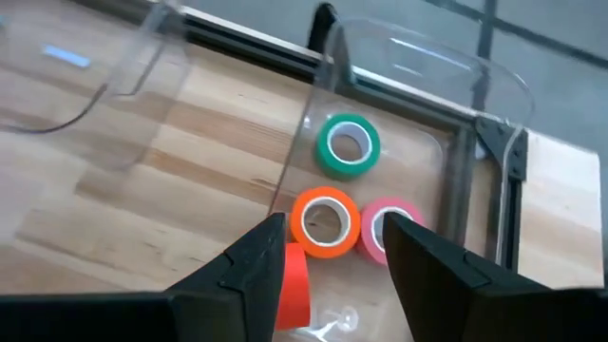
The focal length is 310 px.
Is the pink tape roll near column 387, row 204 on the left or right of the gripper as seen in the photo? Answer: Right.
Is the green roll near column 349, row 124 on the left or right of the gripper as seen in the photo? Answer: Right.
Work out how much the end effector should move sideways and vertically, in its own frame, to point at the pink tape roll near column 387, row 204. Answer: 5.9 cm right, 7.1 cm down.
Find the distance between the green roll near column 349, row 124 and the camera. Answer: 29.7 cm.
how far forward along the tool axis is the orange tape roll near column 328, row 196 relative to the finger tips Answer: 15.1 cm.
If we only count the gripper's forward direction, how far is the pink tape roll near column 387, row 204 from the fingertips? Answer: 15.5 cm.
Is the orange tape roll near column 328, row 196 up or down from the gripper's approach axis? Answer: Down.
